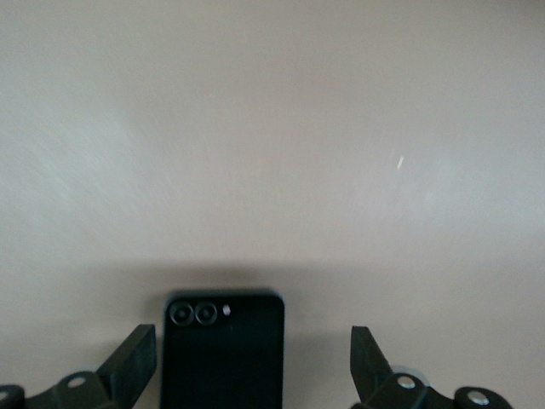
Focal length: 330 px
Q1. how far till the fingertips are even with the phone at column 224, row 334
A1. 14 mm

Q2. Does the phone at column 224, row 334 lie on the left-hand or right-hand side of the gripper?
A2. Left

